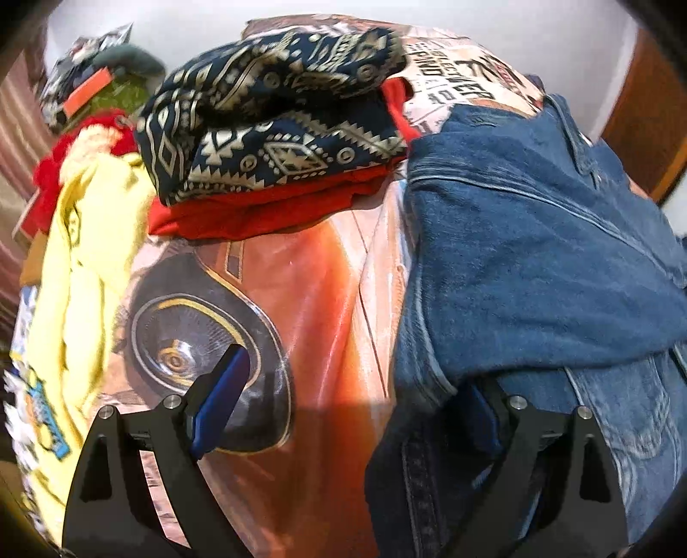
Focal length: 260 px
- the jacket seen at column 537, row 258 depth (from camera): 10.5 cm
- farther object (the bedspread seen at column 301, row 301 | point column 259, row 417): the bedspread seen at column 301, row 301
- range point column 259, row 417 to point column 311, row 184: 16.0 cm
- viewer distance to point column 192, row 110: 11.6 cm
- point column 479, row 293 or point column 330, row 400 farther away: point column 330, row 400
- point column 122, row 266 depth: 16.3 cm
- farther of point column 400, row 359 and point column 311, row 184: point column 311, row 184
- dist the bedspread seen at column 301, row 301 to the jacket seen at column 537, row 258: 14.4 cm
